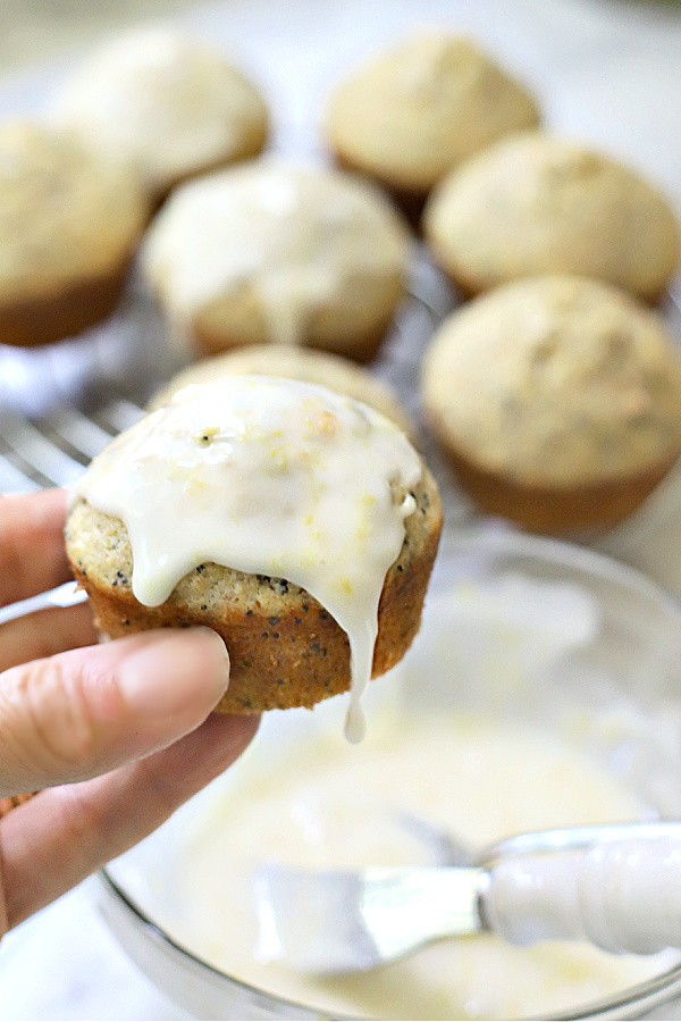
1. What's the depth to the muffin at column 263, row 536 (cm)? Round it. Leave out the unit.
25
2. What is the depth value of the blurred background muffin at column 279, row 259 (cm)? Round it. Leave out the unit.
46
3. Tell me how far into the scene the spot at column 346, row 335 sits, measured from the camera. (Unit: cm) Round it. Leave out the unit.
47
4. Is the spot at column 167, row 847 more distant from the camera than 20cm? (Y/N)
Y
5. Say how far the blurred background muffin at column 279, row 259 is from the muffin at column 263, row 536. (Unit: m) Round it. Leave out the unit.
0.22
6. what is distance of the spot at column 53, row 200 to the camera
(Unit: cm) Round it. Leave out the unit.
48
